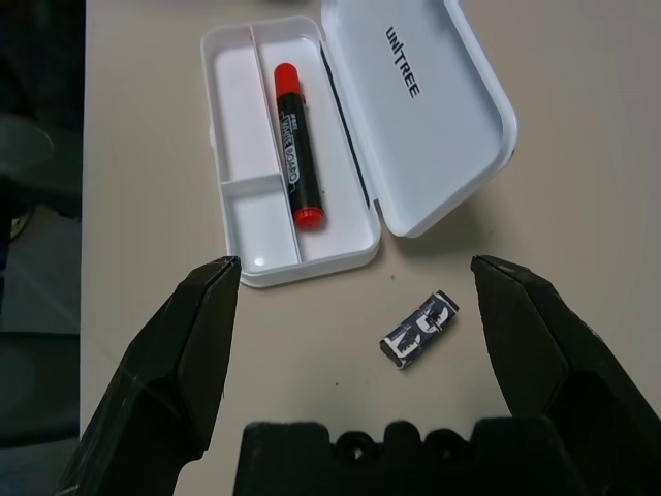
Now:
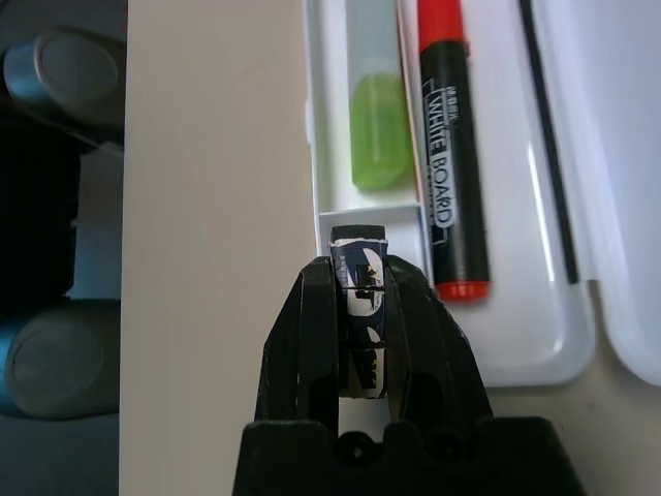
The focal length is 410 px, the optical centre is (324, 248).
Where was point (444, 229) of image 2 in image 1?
[293, 184]
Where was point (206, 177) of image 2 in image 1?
[144, 174]
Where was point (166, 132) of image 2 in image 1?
[115, 150]
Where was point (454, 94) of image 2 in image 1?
[295, 117]
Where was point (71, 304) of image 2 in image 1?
[0, 332]
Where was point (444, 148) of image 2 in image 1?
[291, 143]
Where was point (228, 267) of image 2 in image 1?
[161, 225]
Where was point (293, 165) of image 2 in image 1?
[203, 165]
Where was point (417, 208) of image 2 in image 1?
[279, 175]
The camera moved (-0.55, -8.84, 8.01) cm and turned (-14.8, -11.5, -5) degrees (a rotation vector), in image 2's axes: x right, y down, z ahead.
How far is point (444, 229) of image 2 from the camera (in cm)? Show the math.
Match in image 1: (293, 184)
Lens distortion: small
Without the rotation = (293, 184) rotated by (14.8, 11.5, 5) degrees = (388, 68)
Shift in y = 68 - 229 = -161 px
Pixels from centre = 68 - 248 = -180 px
Depth = (focal length × move down - pixels from centre × move ahead) / shift = (410 × (-8.84) - (-180) × 8.01) / (-161) = (-3624.4 - (-1441.8)) / (-161) = -2182.6 / (-161) = 13.6 cm
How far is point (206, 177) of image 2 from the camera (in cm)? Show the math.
Match in image 1: (144, 174)
Lens distortion: small
Without the rotation = (144, 174) rotated by (14.8, 11.5, 5) degrees = (236, 53)
Shift in y = 53 - 177 = -124 px
Pixels from centre = 53 - 248 = -195 px
Depth = (focal length × move down - pixels from centre × move ahead) / shift = (410 × (-8.84) - (-195) × 8.01) / (-124) = (-3624.4 - (-1561.95)) / (-124) = -2062.45 / (-124) = 16.6 cm
